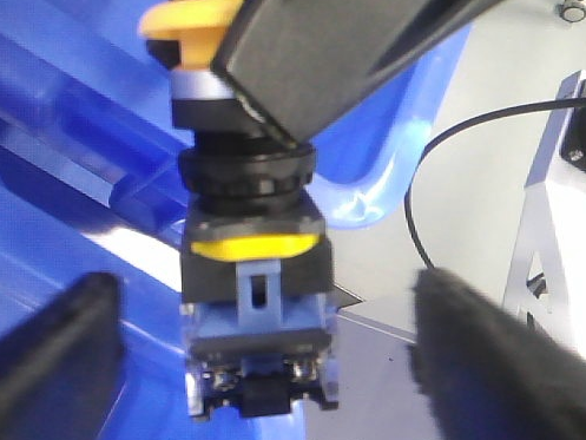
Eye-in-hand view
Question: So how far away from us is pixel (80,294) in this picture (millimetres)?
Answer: 102

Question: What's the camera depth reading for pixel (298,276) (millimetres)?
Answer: 112

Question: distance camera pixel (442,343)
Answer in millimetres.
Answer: 106

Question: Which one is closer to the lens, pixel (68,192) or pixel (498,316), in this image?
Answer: pixel (498,316)

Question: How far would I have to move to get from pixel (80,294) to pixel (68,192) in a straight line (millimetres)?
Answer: 229

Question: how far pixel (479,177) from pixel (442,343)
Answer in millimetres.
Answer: 1476

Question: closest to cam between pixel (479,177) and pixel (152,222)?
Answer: pixel (152,222)

